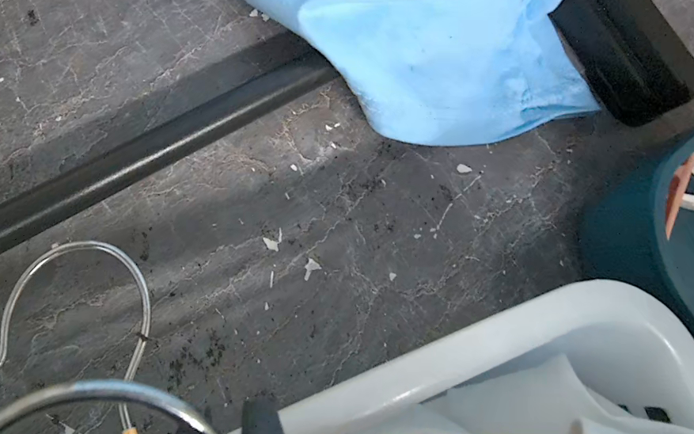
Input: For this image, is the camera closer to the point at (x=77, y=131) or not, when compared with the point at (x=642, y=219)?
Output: Yes.
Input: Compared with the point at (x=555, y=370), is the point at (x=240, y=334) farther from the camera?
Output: Yes.
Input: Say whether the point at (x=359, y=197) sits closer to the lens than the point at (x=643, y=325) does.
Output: No.
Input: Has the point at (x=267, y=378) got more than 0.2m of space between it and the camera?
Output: Yes.
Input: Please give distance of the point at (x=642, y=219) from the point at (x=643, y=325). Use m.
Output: From the point at (x=642, y=219) to the point at (x=643, y=325) it is 0.089m.
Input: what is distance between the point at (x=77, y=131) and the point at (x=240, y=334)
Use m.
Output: The point at (x=77, y=131) and the point at (x=240, y=334) are 0.131m apart.
